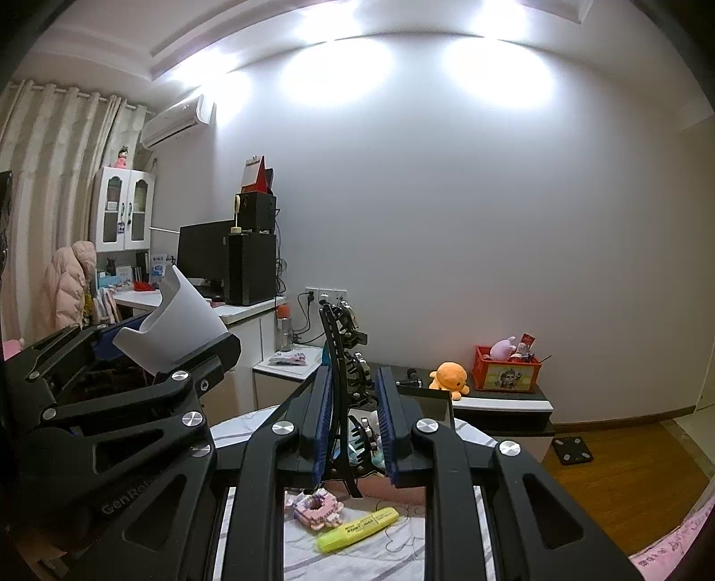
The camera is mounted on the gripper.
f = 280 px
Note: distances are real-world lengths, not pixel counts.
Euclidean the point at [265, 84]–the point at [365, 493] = 7 feet
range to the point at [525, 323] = 4 feet
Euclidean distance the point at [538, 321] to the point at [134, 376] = 8 feet
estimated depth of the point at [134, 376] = 5 feet
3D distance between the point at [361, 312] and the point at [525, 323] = 3 feet
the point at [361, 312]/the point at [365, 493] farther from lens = the point at [361, 312]
